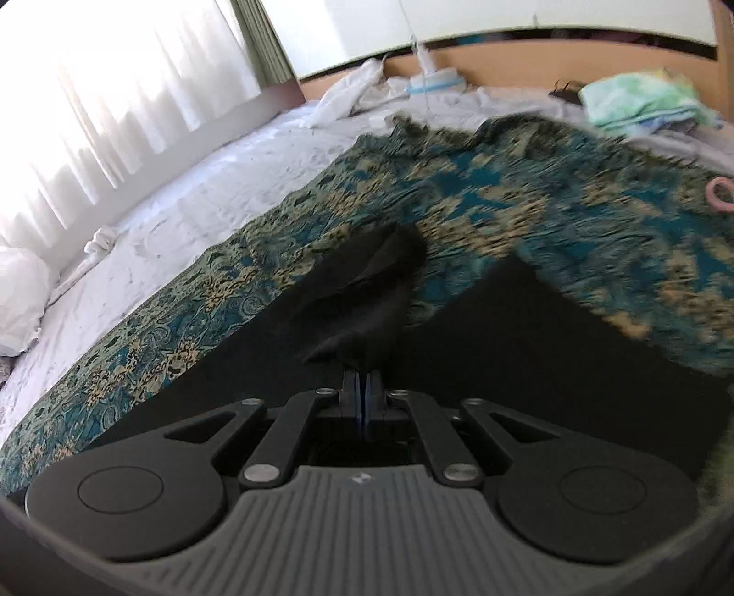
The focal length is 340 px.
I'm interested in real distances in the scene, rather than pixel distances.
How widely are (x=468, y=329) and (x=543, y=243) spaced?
0.098m

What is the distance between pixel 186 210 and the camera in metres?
0.761

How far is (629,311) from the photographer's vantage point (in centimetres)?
16.7

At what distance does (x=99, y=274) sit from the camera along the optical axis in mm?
746

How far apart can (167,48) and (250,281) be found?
1.462 metres

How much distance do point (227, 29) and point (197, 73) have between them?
0.871 feet

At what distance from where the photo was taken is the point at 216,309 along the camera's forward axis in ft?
1.184

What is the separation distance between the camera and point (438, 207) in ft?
1.073

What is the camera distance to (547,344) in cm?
18.1

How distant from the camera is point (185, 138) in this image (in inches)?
50.04

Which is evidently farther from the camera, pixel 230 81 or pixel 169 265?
pixel 230 81

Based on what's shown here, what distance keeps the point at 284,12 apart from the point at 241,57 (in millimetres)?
357

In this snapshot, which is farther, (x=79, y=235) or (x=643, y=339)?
(x=79, y=235)

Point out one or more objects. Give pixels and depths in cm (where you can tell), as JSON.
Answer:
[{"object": "blanket", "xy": [597, 220], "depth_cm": 22.6}, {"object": "wooden headboard", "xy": [528, 64], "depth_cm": 54.8}, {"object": "pants", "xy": [367, 294]}]

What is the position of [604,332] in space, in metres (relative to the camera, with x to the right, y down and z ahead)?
(0.145, 0.025, 0.167)

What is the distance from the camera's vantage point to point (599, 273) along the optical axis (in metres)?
0.196

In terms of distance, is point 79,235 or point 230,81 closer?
point 79,235

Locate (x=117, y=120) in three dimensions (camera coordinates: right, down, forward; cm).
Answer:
(-106.3, -73.7, 106.1)
